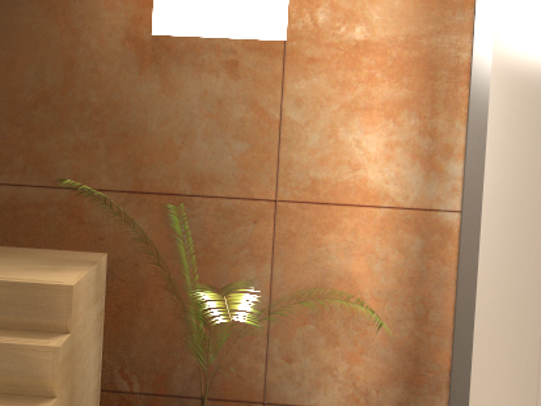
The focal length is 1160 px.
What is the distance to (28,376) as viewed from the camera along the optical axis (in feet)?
13.2

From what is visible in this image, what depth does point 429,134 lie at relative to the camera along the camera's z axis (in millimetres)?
5227

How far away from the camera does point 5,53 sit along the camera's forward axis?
5171 mm

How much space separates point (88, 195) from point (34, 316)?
2.62 ft

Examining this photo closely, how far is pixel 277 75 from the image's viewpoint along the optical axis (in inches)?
205

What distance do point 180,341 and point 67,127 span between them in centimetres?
109

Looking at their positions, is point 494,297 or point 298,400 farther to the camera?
point 298,400

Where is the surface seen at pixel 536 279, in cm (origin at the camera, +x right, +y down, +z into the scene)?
(64, 18, 294)

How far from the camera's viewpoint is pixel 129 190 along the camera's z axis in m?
5.23

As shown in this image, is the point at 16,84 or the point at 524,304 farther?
the point at 16,84

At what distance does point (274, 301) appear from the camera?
5274 mm

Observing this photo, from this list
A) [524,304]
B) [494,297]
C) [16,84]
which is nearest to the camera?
[524,304]

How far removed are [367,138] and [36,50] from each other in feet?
5.05

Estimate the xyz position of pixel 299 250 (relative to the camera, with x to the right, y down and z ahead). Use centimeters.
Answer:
(12, 21, 526)

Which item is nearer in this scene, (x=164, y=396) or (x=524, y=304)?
(x=524, y=304)

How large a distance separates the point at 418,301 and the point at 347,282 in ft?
1.05

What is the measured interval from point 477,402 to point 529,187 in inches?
32.0

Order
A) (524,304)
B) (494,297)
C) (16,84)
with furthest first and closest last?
(16,84), (494,297), (524,304)

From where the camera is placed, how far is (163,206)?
524cm

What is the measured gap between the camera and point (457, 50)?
5.20m

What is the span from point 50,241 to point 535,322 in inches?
112

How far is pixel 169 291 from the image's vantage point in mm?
5262

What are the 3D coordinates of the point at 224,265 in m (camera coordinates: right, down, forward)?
(-0.21, 0.28, 5.26)
